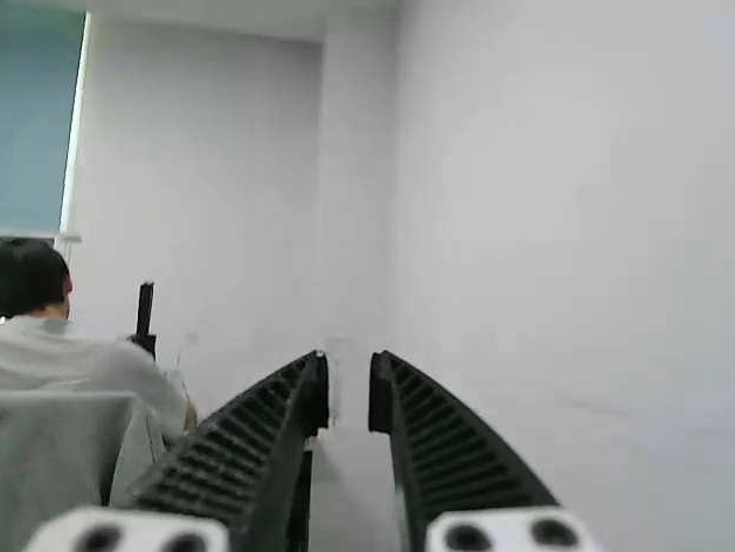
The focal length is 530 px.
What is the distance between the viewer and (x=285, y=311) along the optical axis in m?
2.384

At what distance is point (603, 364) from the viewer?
2.710 ft

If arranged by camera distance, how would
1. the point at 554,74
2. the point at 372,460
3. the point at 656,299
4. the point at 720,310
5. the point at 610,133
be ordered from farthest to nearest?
the point at 372,460 > the point at 554,74 > the point at 610,133 > the point at 656,299 > the point at 720,310

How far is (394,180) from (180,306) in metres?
1.110

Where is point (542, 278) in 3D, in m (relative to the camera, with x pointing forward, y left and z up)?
(1.000, -0.328, -0.005)

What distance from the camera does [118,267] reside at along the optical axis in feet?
7.667

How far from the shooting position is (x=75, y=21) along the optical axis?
239.0 centimetres

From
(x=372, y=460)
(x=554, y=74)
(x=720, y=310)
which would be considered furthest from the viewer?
(x=372, y=460)

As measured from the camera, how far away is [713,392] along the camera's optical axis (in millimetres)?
633

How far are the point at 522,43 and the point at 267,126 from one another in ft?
5.085

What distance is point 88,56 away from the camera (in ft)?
7.846

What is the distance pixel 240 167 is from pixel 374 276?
86.8 centimetres

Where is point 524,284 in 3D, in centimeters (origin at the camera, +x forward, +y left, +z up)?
(106.5, -31.2, -1.7)

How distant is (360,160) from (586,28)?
1235 millimetres

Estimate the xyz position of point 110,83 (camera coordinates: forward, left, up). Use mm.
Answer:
(2388, 1164, 871)

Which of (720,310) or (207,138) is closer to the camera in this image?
(720,310)

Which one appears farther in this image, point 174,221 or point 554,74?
point 174,221

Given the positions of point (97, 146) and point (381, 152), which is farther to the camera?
point (97, 146)

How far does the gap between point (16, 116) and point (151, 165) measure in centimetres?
62.8

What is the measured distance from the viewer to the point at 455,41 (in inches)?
58.05

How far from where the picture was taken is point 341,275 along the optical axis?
2.047 metres

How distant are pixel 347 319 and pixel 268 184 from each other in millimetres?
800

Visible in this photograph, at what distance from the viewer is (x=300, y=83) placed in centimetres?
245.9
